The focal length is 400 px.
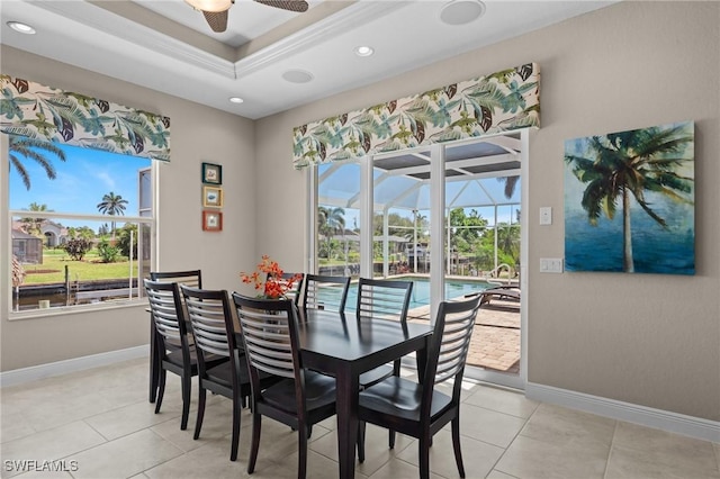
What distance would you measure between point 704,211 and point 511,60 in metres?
1.75

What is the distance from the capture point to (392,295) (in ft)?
9.98

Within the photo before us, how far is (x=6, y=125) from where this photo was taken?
3.31 m

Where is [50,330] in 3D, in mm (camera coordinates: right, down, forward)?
(-2815, 822, 3662)

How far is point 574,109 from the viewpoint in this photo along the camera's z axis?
297 cm

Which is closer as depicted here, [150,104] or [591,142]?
[591,142]

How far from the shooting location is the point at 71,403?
3.04m

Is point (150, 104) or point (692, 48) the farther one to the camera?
point (150, 104)

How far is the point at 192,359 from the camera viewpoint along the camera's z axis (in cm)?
270

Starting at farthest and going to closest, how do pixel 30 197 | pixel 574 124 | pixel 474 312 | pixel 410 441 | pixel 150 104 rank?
1. pixel 150 104
2. pixel 30 197
3. pixel 574 124
4. pixel 410 441
5. pixel 474 312

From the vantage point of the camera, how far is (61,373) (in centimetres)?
367

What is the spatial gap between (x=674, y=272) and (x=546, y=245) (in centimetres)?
80

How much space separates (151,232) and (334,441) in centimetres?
312

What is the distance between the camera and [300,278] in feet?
9.84

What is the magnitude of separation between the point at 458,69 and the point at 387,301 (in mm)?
2135

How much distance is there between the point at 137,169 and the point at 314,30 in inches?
96.8

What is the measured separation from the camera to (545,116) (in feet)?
10.2

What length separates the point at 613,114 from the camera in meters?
2.82

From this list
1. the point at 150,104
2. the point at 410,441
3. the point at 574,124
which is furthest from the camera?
the point at 150,104

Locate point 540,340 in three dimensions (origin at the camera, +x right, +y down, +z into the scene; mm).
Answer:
(1404, 783, 3135)

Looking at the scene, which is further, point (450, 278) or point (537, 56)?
point (450, 278)

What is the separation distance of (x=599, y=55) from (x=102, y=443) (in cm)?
416

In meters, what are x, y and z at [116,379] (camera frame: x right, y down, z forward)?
(-2.14, 1.23, 3.55)
